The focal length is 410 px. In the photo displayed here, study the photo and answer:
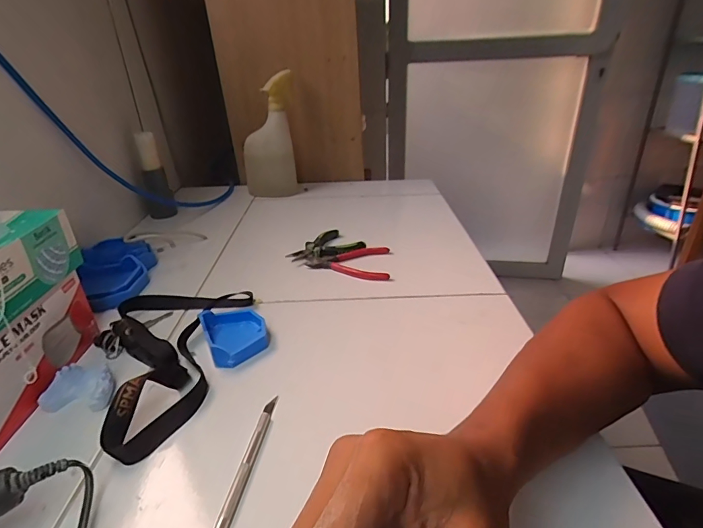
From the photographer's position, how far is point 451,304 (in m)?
0.51

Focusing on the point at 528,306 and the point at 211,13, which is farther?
the point at 528,306

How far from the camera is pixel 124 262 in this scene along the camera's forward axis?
1.864 feet

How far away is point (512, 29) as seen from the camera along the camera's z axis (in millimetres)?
1547

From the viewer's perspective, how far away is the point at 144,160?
73.1 centimetres

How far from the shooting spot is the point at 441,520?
184 millimetres

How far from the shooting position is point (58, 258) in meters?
0.40

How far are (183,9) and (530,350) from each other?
931mm

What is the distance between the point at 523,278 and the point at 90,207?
5.613 feet

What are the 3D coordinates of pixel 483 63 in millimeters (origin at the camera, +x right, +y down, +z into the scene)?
(535, -810, 1665)

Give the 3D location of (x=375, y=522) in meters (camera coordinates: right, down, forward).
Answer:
(0.010, 0.103, 0.165)

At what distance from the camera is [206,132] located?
911 millimetres

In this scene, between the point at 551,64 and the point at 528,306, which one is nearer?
the point at 551,64

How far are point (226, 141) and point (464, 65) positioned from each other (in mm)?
1164

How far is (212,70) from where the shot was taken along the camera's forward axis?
2.680 feet

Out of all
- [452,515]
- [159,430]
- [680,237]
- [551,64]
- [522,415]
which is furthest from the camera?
[680,237]

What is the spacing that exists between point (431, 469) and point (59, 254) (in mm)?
398

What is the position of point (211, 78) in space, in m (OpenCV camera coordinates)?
(-0.282, -0.373, 0.828)

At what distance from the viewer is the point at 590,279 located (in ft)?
6.24

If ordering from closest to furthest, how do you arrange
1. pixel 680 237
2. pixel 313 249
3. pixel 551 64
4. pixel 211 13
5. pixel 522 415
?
pixel 522 415 < pixel 313 249 < pixel 211 13 < pixel 551 64 < pixel 680 237

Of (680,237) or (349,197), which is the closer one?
(349,197)

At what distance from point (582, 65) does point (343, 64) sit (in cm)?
119.7

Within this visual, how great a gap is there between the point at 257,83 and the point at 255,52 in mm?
57
